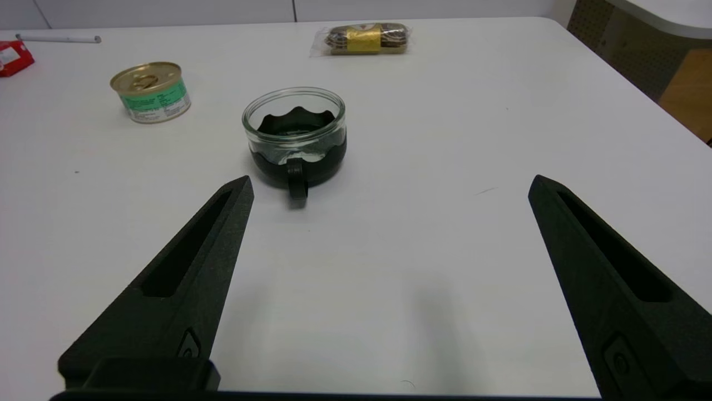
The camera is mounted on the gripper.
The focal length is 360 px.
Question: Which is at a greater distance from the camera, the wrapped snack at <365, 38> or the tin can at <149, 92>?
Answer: My answer is the wrapped snack.

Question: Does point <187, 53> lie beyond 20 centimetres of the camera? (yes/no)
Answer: Yes

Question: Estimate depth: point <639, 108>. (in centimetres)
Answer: It's 39.8 centimetres away.

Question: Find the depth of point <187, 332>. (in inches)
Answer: Approximately 3.3 inches.

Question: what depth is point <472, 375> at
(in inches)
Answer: About 7.9 inches.

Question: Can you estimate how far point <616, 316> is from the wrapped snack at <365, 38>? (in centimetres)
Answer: They're about 49.9 centimetres apart.

